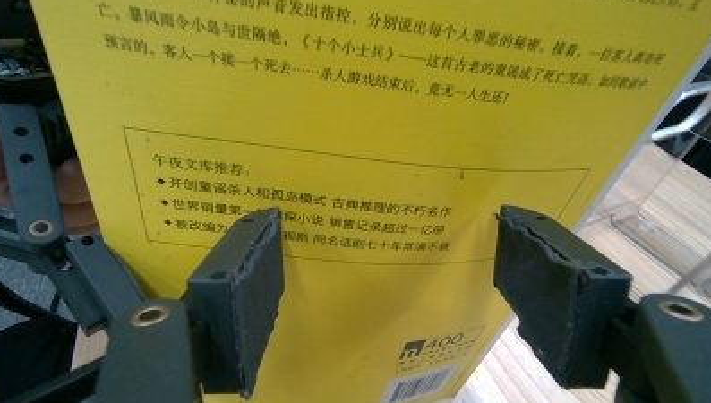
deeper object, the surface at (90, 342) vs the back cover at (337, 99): the surface at (90, 342)
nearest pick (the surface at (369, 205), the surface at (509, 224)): the surface at (509, 224)
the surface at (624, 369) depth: 6.5cm
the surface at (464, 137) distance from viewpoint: 10.2cm
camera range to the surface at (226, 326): 6.5cm
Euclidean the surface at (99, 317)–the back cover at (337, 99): 8.7cm
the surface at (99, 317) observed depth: 10.5cm
